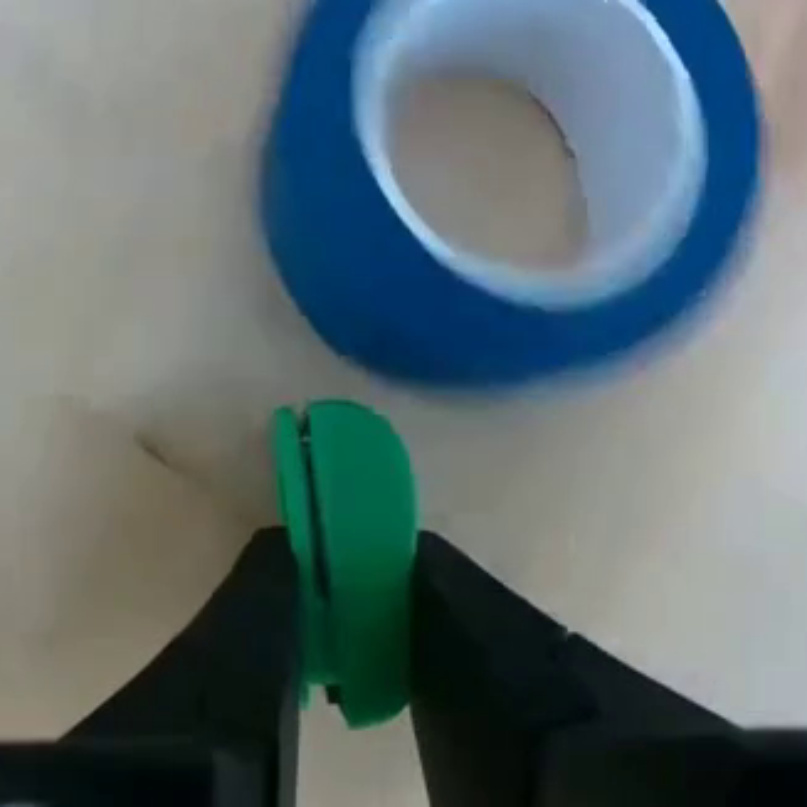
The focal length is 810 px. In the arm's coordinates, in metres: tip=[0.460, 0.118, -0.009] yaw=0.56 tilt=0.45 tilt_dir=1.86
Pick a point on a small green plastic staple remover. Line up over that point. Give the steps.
Small green plastic staple remover: at (344, 556)
Where the gripper would land: (364, 579)
Offset right in the picture ≈ -0.006 m
Offset up in the picture ≈ 0.005 m
Picture right, in the arm's axes = (cos(yaw), sin(yaw)) = (cos(0.56), sin(0.56)) = (0.847, 0.531)
Picture up, in the arm's axes = (-sin(yaw), cos(yaw)) = (-0.531, 0.847)
Move = offset right × picture right + offset up × picture up = -0.006 × (0.847, 0.531) + 0.005 × (-0.531, 0.847) = (-0.008, 0.001) m
Goal = tip + move = (0.460, 0.118) + (-0.008, 0.001) = (0.452, 0.119) m
Distance to move = √((-0.008)² + 0.001²) = 0.008 m
Already lined up (within 0.02 m)? 0.008 < 0.02, so yes
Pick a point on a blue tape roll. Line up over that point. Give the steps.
Blue tape roll: at (514, 183)
Where the gripper would land: (364, 579)
Offset right in the picture ≈ 0.020 m
Offset up in the picture ≈ 0.054 m
Picture right, in the arm's axes = (cos(yaw), sin(yaw)) = (cos(0.56), sin(0.56)) = (0.847, 0.531)
Picture up, in the arm's axes = (-sin(yaw), cos(yaw)) = (-0.531, 0.847)
Move = offset right × picture right + offset up × picture up = 0.020 × (0.847, 0.531) + 0.054 × (-0.531, 0.847) = (-0.012, 0.056) m
Goal = tip + move = (0.460, 0.118) + (-0.012, 0.056) = (0.448, 0.174) m
Distance to move = √((-0.012)² + 0.056²) = 0.057 m
Already lined up (within 0.02 m)? 0.057 ≥ 0.02, so no
